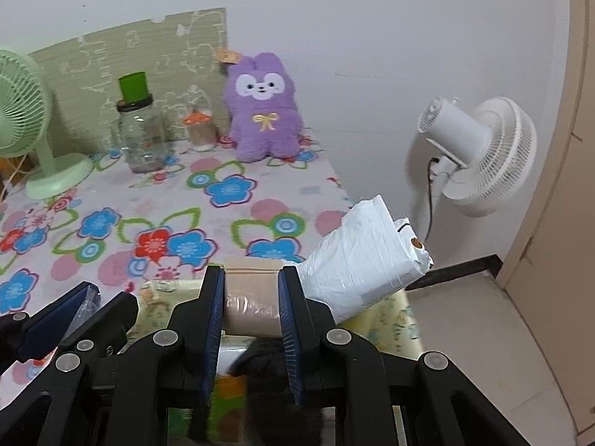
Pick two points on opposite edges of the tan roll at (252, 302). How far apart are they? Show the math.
Real span ≈ 3.2 cm
Opposite edges: (251, 336), (254, 257)
Apparent span = √((254 - 251)² + (336 - 257)²) = 79 px
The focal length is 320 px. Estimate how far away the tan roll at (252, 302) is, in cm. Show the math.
Distance from the camera = focal length × real span / apparent span = 320 × 3.2 / 79 = 13.0 cm
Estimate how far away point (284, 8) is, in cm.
57.2
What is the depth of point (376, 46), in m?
0.619
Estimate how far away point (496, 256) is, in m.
1.079
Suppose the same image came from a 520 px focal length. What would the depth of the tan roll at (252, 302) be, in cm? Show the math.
Distance from the camera = focal length × real span / apparent span = 520 × 3.2 / 79 = 21.1 cm
